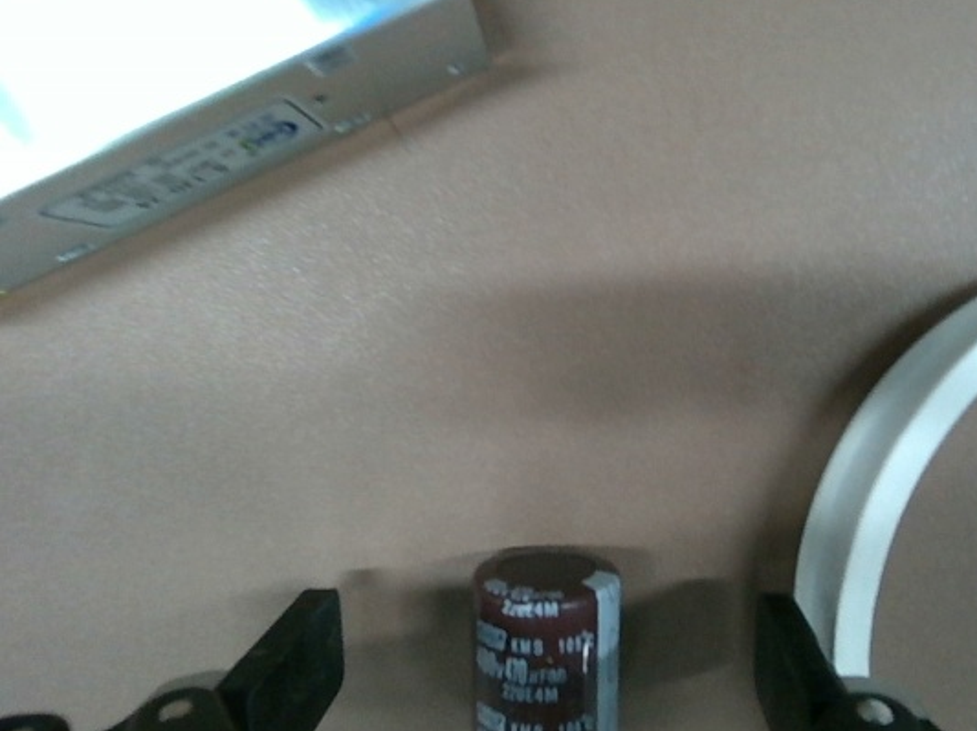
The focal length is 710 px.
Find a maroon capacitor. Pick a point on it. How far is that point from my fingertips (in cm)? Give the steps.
Where the fingertips would meet: at (547, 631), depth ≈ 16.4 cm
Maroon capacitor: at (547, 667), depth ≈ 13.0 cm
Forward = object depth − fingertip depth = 13.0 − 16.4 = -3.4 cm
Right of the fingertips ≈ 0.2 cm
Down from the fingertips ≈ -0.6 cm
Straight-line distance = √(forward² + right² + down²) = √((-3.4)² + 0.2² + (-0.6)²) = 3.5 cm
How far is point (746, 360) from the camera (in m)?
0.16
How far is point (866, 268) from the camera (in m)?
0.16
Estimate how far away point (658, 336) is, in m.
0.15
